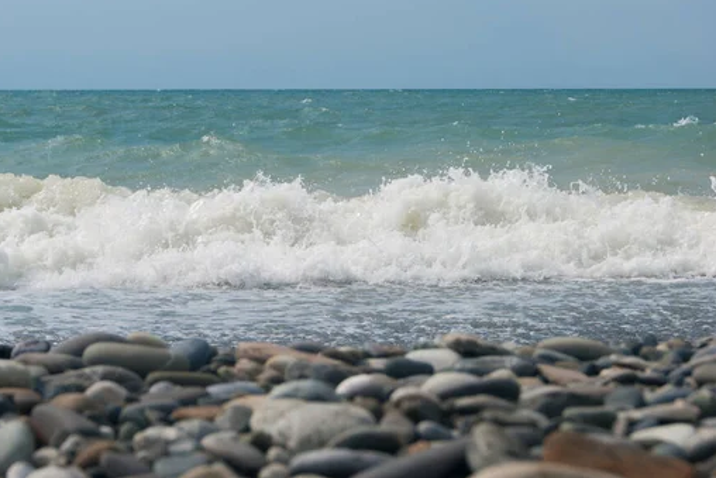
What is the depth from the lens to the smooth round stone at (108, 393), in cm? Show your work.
Edge pixels: (86, 388), (127, 397)
True span parallel to the image plane ≈ 14.8 cm
Apparent span = √((127 − 86)² + (397 − 388)²) = 42 px
Focal length ≈ 1000 px
Depth = focal length × true span ÷ apparent span = 1000 × 14.8 ÷ 42 = 352.4 cm
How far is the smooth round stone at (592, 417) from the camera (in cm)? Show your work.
Edge pixels: (562, 411), (615, 420)
True span parallel to the image plane ≈ 16.7 cm
Apparent span = √((615 − 562)² + (420 − 411)²) = 54 px
Depth = focal length × true span ÷ apparent span = 1000 × 16.7 ÷ 54 = 309.3 cm
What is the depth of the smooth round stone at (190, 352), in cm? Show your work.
Edge pixels: (170, 352), (216, 352)
True span parallel to the image plane ≈ 19.5 cm
Apparent span = 216 − 170 = 46 px
Depth = focal length × true span ÷ apparent span = 1000 × 19.5 ÷ 46 = 423.9 cm
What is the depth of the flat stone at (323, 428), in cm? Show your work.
Edge pixels: (274, 440), (357, 405)
True span parallel to the image plane ≈ 26.6 cm
Apparent span = √((357 − 274)² + (440 − 405)²) = 90 px
Depth = focal length × true span ÷ apparent span = 1000 × 26.6 ÷ 90 = 295.6 cm
